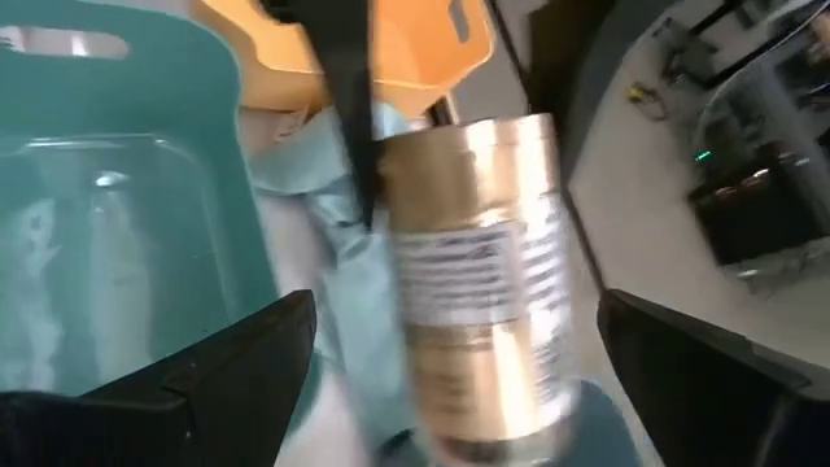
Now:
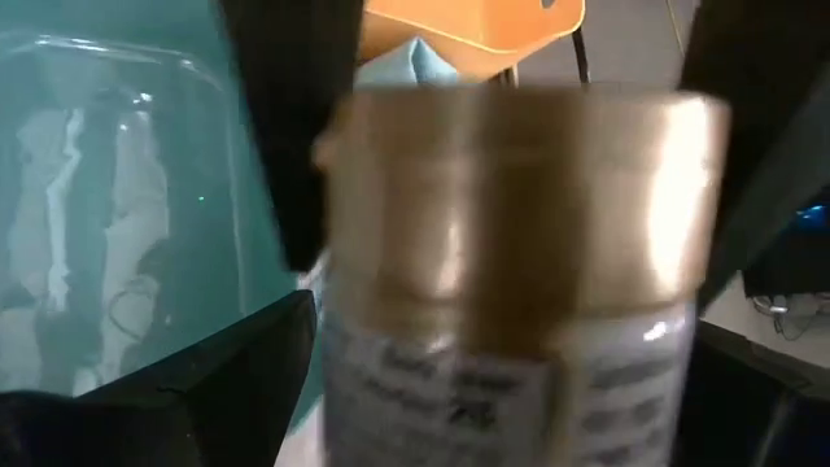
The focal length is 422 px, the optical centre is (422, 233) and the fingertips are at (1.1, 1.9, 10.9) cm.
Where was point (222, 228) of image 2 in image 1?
[208, 280]
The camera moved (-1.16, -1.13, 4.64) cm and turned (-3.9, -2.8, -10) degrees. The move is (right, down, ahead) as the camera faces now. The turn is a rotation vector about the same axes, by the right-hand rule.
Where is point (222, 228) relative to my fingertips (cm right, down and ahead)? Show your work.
Match in image 1: (208, 280)
Lens distortion: small
Without the rotation = (208, 280) rotated by (3.9, 2.8, 10) degrees = (231, 215)
Shift in y = 215 − 228 = -13 px
Pixels from centre = 215 − 233 = -18 px
Depth = (focal length × move down − pixels from centre × move ahead) ÷ shift = (422 × (-1.13) − (-18) × 4.64) ÷ (-13) = (-476.86 − (-83.52)) ÷ (-13) = -393.34 ÷ (-13) = 30.3 cm
Right of the camera = (x − centre x) × depth ÷ focal length = (222 − 422) × 30.3 ÷ 422 = -14.4 cm
Down from the camera = (y − centre y) × depth ÷ focal length = (228 − 233) × 30.3 ÷ 422 = -0.4 cm
Offset = (right, down, depth) − fingertips = (-14.4, -0.4, 30.3) − (1.1, 1.9, 10.9) = (-15.5, -2.3, 19.4) cm
Between the fingers? no
